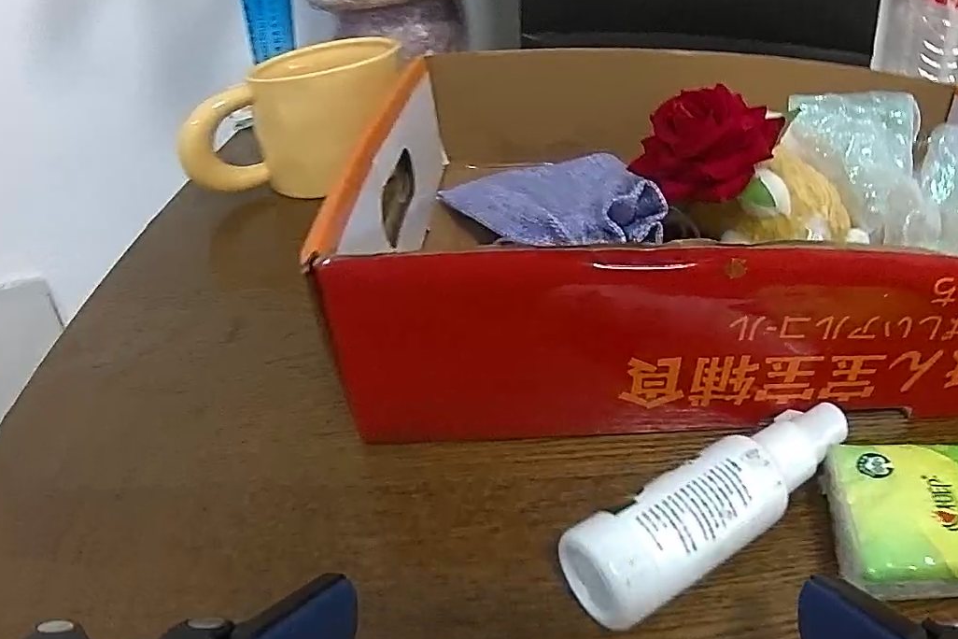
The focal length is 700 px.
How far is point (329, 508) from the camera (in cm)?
20.5
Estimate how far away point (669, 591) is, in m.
0.16
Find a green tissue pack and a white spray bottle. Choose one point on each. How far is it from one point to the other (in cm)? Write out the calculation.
Green tissue pack: at (936, 519), depth ≈ 17.3 cm
White spray bottle: at (697, 515), depth ≈ 16.9 cm
Offset across the image ≈ 6.9 cm
Depth offset = 17.3 - 16.9 = 0.4 cm
Distance = √(offset across the image² + depth offset²) = √(6.9² + 0.4²) = 6.9 cm
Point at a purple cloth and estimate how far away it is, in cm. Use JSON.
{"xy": [557, 211], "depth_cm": 29.3}
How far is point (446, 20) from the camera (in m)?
0.45
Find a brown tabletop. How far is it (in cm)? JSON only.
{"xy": [193, 435], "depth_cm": 22.8}
